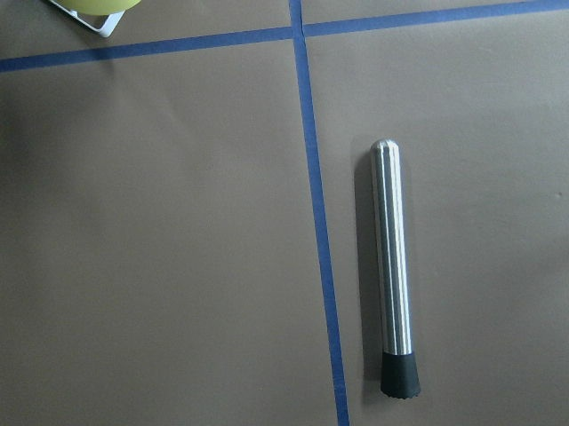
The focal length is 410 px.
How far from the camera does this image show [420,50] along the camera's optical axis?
34.1 centimetres

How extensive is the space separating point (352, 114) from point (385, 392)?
23.4 centimetres

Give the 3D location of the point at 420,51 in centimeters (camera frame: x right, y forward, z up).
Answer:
(11.2, 34.1, 13.5)

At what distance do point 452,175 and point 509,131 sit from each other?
0.061 metres

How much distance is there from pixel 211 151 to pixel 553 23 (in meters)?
0.305

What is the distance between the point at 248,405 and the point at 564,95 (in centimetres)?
37.7

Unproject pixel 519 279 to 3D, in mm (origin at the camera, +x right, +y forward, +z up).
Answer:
(203, 357, -55)

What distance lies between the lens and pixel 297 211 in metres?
0.346

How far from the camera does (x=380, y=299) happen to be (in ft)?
1.142

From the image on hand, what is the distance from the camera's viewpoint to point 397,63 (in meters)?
0.341

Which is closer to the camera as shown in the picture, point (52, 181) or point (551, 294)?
point (52, 181)

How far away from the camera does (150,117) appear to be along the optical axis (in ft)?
1.104

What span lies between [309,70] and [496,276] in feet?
0.776

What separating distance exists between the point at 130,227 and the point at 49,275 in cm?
7.8

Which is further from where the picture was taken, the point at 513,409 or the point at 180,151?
the point at 513,409

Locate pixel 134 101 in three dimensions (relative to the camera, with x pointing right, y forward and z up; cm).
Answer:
(-12.2, 33.5, 9.2)

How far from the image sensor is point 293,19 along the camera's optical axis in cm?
33.6

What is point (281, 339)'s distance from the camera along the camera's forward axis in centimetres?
35.2

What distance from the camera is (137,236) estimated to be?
342mm

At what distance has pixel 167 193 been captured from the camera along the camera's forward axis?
0.341 m

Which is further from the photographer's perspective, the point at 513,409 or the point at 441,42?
the point at 513,409
